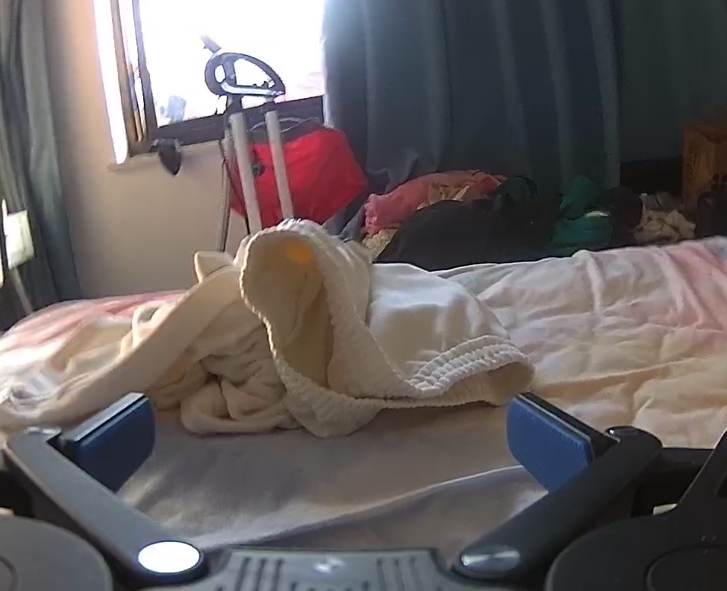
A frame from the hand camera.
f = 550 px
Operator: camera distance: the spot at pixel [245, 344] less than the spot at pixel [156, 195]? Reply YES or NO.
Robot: YES
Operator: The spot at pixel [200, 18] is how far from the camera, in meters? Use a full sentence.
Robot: The spot at pixel [200, 18] has a depth from the camera of 1.77 m.
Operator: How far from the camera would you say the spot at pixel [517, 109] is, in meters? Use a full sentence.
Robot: The photo places the spot at pixel [517, 109] at a depth of 1.63 m.
